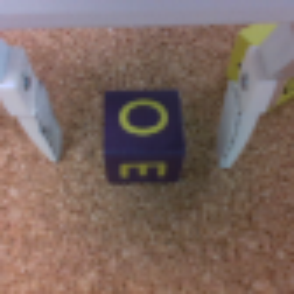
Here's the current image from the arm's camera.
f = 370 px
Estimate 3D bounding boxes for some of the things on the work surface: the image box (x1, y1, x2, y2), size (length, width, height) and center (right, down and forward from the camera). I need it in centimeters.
- purple letter cube: [105, 91, 186, 182]; [3.5, 3.4, 3.3]; [-0.2, -0.3, 17.7] cm

